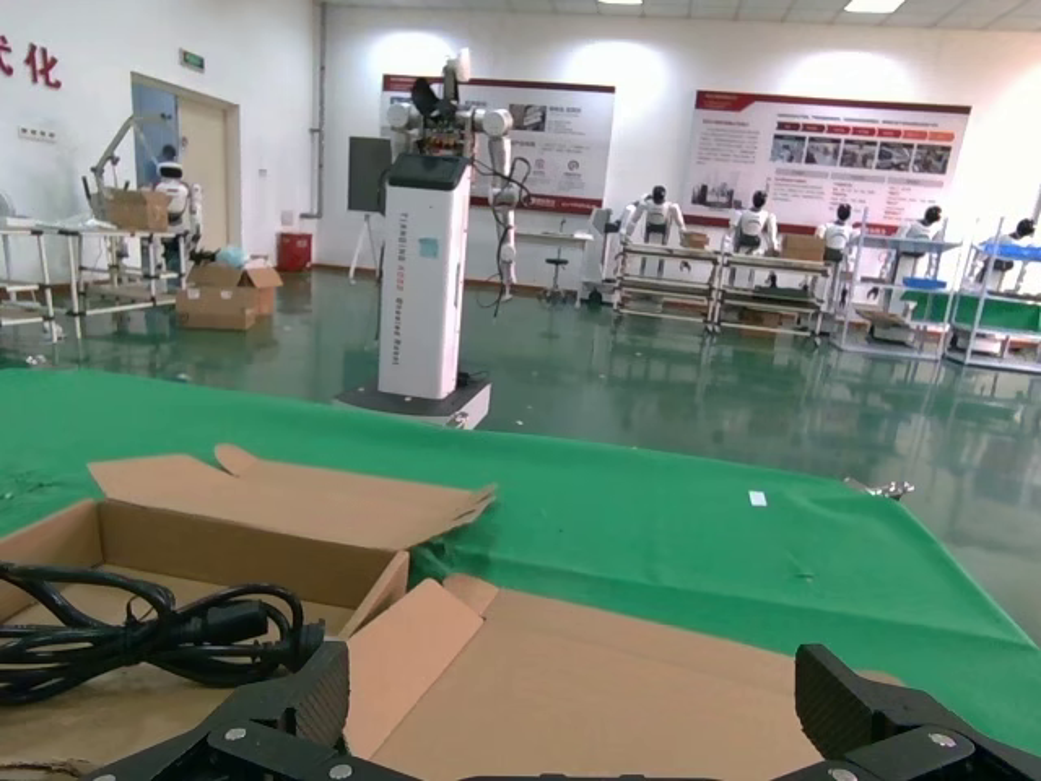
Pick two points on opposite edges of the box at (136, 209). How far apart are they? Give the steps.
True size ≈ 29.9 cm
Opposite edges: (135, 231), (137, 191)
Size in the image = √((137 - 135)² + (231 - 191)²) = 40 px
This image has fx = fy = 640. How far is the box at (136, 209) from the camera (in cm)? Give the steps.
Depth = focal length × true size / size in the image = 640 × 29.9 / 40 = 478.4 cm
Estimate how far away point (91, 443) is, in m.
0.708
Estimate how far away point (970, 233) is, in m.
5.688
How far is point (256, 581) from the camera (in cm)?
47.0
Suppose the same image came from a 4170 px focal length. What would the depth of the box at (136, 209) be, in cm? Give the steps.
Depth = focal length × true size / size in the image = 4170 × 29.9 / 40 = 3117.1 cm
